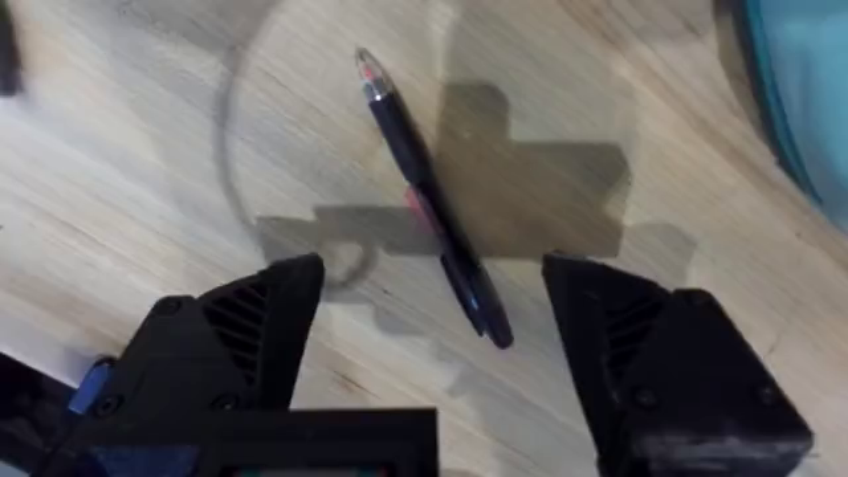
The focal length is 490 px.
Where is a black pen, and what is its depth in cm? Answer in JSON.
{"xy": [467, 273], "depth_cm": 21.0}
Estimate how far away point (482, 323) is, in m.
0.22
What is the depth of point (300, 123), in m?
0.19
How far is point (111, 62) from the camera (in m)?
0.18
